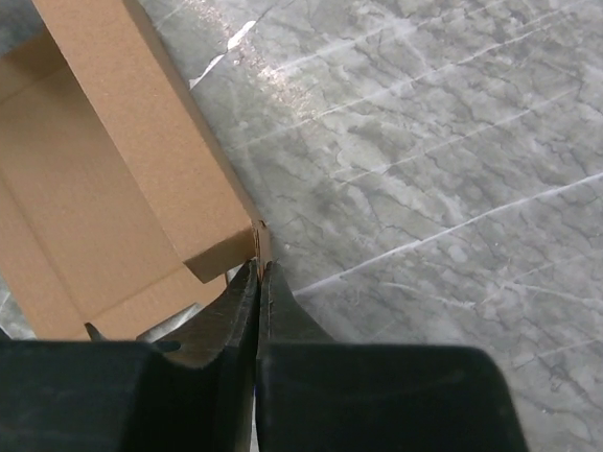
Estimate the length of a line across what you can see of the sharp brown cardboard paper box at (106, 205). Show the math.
Physical size: about 16.1 cm
Opposite edges: (18, 48), (168, 315)
Size in the image = sqrt((168 - 18)^2 + (315 - 48)^2) = 306 px
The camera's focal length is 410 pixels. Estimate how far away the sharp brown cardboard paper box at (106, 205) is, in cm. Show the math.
Distance from the camera = focal length * physical size / size in the image = 410 * 16.1 / 306 = 21.6 cm
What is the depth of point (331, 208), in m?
0.205
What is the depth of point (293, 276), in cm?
20.9
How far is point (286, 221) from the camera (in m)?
0.207
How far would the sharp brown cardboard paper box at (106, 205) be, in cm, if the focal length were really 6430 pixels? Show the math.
Distance from the camera = focal length * physical size / size in the image = 6430 * 16.1 / 306 = 338.3 cm
